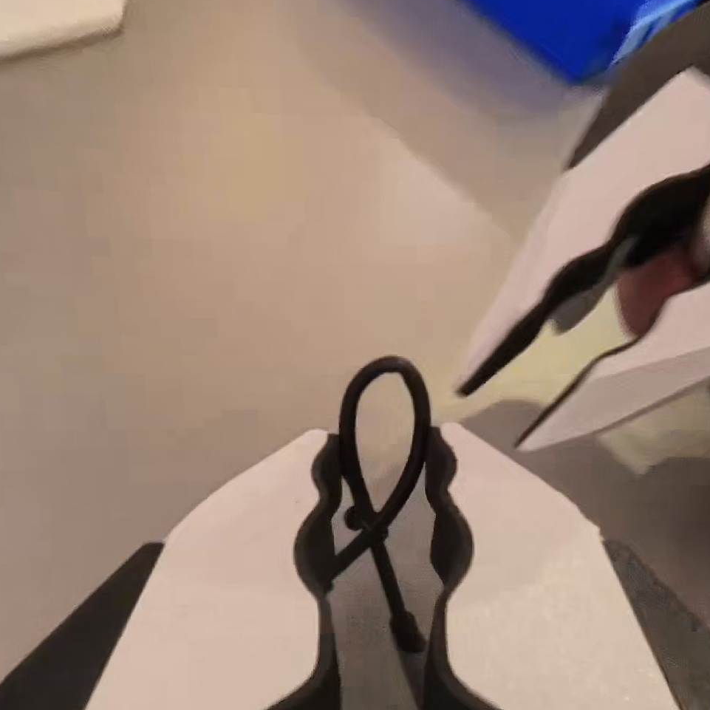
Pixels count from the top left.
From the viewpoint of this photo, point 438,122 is 40.4 cm away.
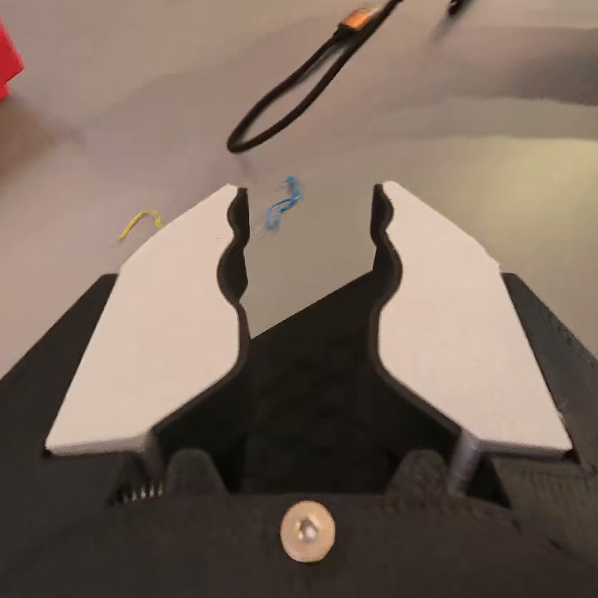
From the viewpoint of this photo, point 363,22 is 26.0 cm away.
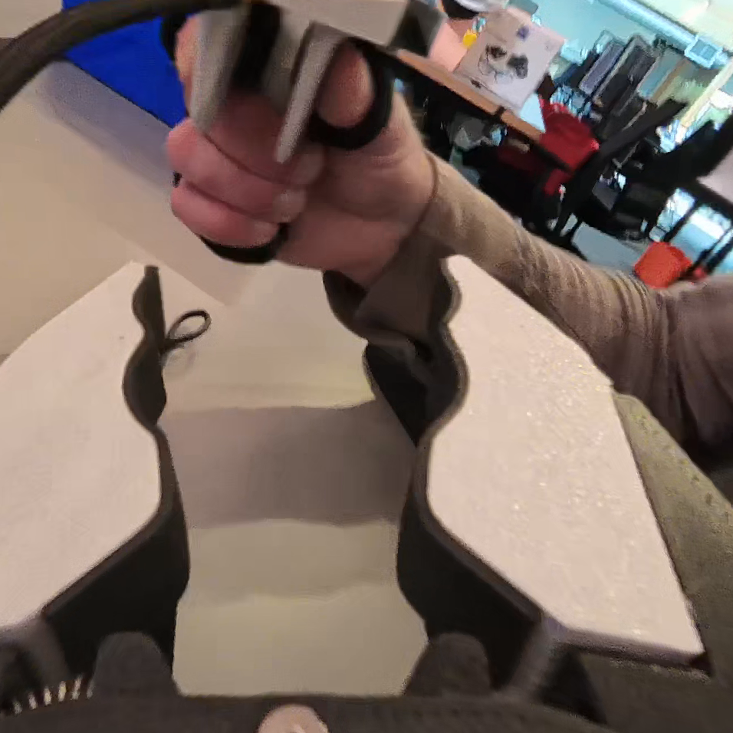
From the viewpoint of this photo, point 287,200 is 23.5 cm away.
